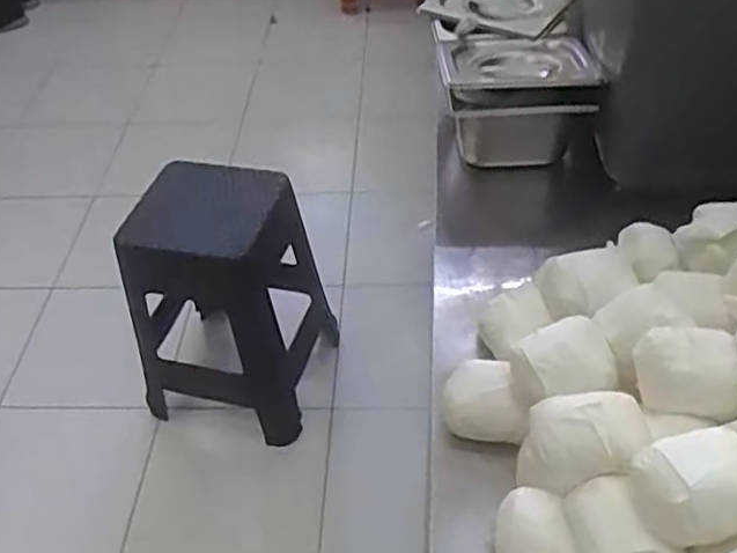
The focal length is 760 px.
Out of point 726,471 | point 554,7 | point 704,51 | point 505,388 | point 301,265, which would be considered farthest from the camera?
point 301,265

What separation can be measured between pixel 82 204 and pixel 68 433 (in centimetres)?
75.4

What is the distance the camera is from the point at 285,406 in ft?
5.621

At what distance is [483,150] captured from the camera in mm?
913

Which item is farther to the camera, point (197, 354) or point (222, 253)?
point (197, 354)

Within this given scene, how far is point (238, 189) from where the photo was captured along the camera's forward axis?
1.508 m

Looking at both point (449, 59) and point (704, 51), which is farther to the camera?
point (449, 59)

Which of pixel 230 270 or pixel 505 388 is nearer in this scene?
pixel 505 388

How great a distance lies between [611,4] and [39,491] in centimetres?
169.4

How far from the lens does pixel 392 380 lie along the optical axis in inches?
84.20

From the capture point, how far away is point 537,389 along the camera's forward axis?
0.626m

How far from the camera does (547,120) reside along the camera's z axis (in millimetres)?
863

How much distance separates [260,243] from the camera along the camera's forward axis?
5.186ft

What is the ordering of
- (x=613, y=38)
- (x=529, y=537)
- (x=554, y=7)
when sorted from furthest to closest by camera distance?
1. (x=554, y=7)
2. (x=613, y=38)
3. (x=529, y=537)

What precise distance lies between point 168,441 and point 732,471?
57.00 inches

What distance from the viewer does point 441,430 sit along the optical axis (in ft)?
2.218

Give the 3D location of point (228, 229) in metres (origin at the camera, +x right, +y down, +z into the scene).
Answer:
(-0.269, -0.089, 1.460)

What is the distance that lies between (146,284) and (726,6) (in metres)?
1.143

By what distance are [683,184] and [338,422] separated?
104.6cm

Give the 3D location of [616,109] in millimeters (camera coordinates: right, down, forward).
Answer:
(271, -183, 846)

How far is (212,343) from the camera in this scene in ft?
6.248

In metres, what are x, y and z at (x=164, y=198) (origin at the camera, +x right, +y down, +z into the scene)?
(-0.396, -0.151, 1.479)

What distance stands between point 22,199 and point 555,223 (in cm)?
174.4
